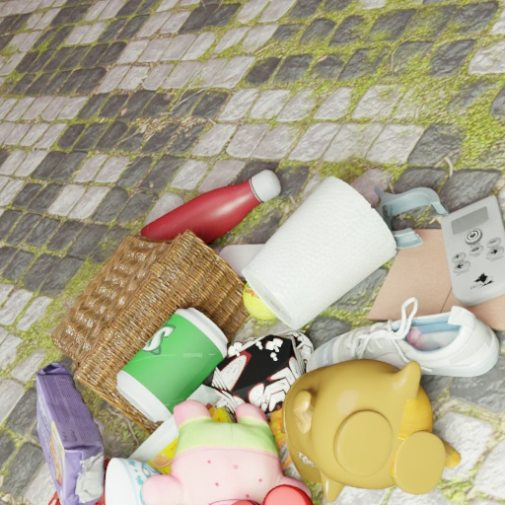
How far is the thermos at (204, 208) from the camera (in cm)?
141.3
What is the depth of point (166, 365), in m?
1.124
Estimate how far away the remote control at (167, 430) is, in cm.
118.6
